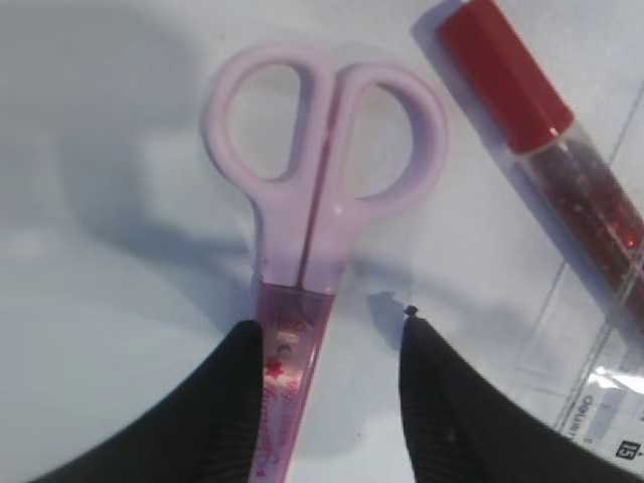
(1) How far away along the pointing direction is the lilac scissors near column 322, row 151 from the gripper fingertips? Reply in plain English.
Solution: The approach depth from the fingertips to the lilac scissors near column 322, row 151 is about 1.2 cm.
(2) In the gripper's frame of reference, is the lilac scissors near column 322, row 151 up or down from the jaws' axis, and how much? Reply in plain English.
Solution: The TCP, moving up or down in the gripper frame to center on the lilac scissors near column 322, row 151, needs to go 4.8 cm up.
